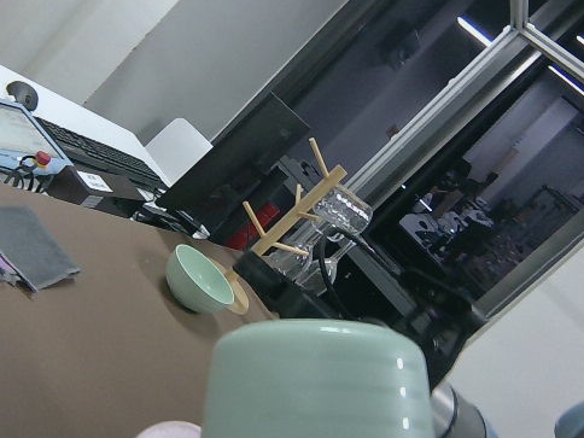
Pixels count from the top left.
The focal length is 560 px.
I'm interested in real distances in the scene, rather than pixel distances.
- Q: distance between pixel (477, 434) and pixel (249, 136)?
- 77.8 centimeters
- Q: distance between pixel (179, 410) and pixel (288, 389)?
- 62.6 centimeters
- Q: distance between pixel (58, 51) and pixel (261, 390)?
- 275.4 centimeters
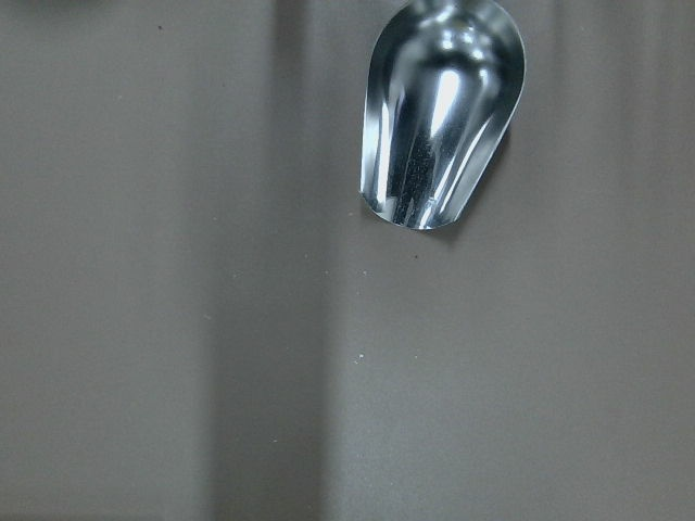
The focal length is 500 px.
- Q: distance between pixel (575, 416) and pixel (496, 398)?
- 5.4 centimeters
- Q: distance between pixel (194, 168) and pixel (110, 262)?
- 9.4 centimeters
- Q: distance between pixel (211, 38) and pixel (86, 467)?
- 33.0 centimeters
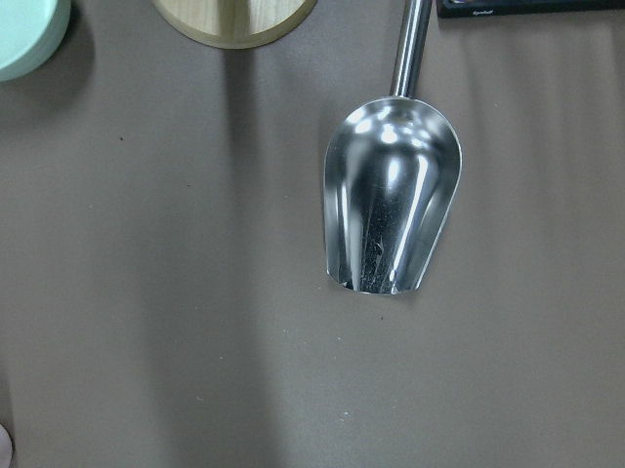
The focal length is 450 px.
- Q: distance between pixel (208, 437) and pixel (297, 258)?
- 15.7 centimeters
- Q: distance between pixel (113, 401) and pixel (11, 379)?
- 8.3 centimeters
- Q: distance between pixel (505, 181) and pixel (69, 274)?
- 35.4 centimeters
